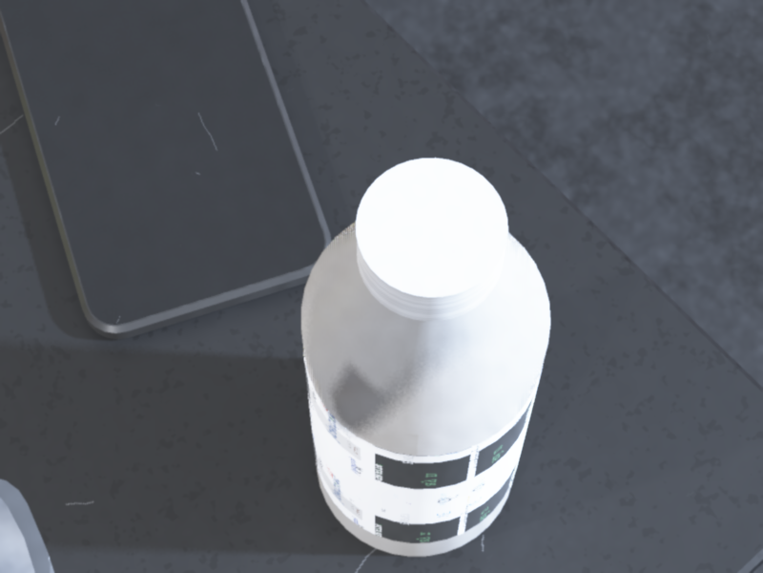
Could you estimate how far point column 726, row 79 is from the camera? Answer: 125.7 cm.
Could you check which is nearer to the camera, point column 74, row 551 or the bottle located at column 422, row 359? Answer: The bottle located at column 422, row 359.
Could you estimate how far point column 139, row 140 is from the camera? Answer: 52.6 cm.
If I'm looking through this camera, how far away is point column 470, row 80? Answer: 125.6 cm.
Depth comparison between point column 288, row 567 and point column 452, row 286: which is farther? Answer: Point column 288, row 567.
